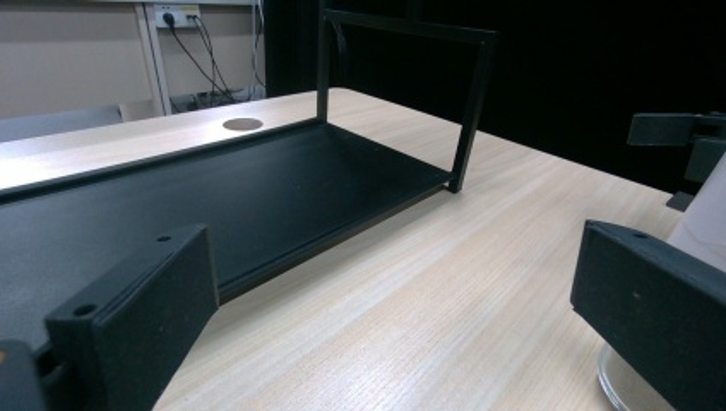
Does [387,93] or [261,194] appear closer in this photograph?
[261,194]

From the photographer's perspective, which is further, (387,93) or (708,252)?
(387,93)

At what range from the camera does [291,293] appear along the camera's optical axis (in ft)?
0.755

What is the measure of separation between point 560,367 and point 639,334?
0.145 m

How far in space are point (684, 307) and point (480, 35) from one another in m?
0.275

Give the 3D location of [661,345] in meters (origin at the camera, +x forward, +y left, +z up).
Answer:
(0.070, -0.057, -0.026)

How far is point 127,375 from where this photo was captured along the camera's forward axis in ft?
0.193

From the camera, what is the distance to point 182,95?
5.097 ft

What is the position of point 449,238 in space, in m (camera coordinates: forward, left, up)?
(0.295, -0.068, -0.026)

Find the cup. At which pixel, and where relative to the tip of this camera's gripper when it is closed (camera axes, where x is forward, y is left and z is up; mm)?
(706, 225), offset (20, -114, 1)

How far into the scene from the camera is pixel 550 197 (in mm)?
368

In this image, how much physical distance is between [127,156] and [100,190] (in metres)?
0.096

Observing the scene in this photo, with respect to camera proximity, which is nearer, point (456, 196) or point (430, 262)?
point (430, 262)

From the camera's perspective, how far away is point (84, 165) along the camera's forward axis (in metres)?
0.359

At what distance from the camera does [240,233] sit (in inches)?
10.45

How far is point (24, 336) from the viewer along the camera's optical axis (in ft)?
0.594

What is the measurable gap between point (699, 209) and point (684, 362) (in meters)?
0.102

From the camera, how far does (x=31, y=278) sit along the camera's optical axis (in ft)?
0.702
